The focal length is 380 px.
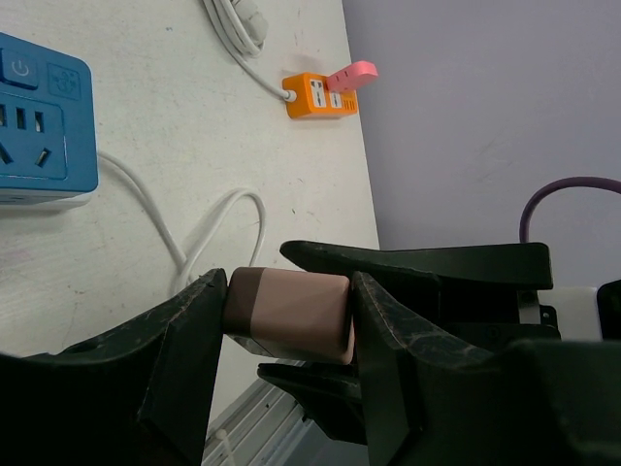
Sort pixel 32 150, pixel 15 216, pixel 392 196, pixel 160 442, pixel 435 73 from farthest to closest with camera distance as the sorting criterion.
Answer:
pixel 392 196 → pixel 435 73 → pixel 15 216 → pixel 32 150 → pixel 160 442

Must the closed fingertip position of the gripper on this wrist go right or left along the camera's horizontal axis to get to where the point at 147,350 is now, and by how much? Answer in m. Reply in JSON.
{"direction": "left", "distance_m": 0.024}

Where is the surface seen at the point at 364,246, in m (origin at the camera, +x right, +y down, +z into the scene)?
(0.107, 0.016, 0.665)

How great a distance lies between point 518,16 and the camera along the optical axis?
22.41 inches

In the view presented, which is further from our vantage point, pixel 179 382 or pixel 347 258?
pixel 347 258

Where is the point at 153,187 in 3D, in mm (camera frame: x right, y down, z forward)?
(-118, -39, 300)

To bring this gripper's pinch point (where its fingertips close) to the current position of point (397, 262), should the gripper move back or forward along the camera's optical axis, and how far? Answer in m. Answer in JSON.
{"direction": "forward", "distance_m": 0.020}

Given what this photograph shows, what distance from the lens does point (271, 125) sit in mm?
441

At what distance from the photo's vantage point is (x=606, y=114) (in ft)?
1.79

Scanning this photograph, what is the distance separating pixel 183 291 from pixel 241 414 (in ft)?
1.00

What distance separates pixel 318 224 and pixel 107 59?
322 mm

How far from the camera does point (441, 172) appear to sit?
2.209 feet

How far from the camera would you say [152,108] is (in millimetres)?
303

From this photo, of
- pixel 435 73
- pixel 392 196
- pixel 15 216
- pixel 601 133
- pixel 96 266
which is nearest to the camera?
pixel 15 216

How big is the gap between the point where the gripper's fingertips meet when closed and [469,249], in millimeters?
89

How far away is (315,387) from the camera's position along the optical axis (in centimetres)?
13.7

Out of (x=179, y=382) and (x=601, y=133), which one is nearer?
(x=179, y=382)

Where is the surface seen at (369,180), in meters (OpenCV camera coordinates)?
(0.121, -0.103, 0.697)

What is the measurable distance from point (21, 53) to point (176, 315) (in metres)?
0.13

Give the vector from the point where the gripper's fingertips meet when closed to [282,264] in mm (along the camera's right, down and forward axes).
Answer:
(-18, 16, 298)

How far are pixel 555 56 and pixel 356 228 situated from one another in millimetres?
390

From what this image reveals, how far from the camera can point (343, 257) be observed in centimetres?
16.1

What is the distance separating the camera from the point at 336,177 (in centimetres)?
57.9

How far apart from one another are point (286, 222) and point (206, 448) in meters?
0.37

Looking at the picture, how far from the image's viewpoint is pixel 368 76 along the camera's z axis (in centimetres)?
48.2

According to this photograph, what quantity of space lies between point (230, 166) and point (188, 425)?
0.32m

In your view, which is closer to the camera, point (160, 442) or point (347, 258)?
point (160, 442)
